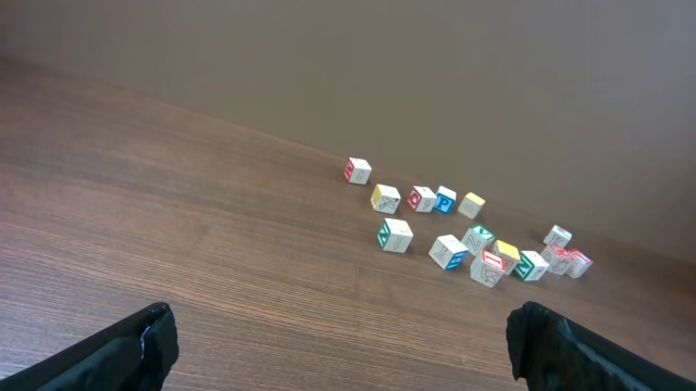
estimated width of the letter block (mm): 46
